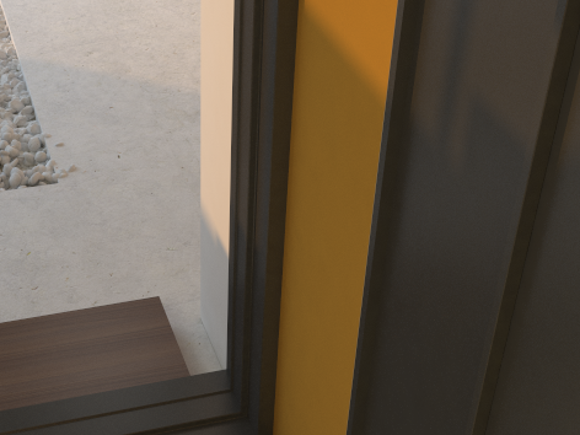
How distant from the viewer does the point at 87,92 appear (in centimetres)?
398

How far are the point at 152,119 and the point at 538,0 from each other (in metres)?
2.76

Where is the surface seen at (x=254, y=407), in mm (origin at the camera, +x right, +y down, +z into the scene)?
(-77, 416, 2358)

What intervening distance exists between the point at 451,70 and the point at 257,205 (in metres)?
0.78

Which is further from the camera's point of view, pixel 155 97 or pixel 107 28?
pixel 107 28

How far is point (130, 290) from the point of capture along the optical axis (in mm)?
3022

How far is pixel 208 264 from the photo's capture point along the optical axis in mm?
2751

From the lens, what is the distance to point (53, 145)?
3.66 metres

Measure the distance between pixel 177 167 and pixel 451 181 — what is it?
223cm

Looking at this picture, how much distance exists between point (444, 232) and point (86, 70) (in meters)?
2.89

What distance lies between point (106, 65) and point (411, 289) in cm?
279

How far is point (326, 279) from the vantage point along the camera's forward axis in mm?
1891

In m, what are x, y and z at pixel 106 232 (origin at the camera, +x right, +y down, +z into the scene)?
(-0.55, 0.05, 3.25)

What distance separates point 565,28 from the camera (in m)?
1.11

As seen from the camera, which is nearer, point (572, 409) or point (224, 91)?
point (572, 409)

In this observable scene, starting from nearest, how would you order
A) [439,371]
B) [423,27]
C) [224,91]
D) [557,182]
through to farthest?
[557,182], [423,27], [439,371], [224,91]

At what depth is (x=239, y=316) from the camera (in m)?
2.33

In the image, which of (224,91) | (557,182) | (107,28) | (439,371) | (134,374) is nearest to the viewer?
(557,182)

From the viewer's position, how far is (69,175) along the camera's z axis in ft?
11.5

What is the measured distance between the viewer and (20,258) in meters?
3.12

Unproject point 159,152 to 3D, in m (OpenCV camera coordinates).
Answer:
(-0.44, -0.22, 3.65)

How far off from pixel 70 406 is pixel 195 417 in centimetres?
29

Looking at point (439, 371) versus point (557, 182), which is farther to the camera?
point (439, 371)
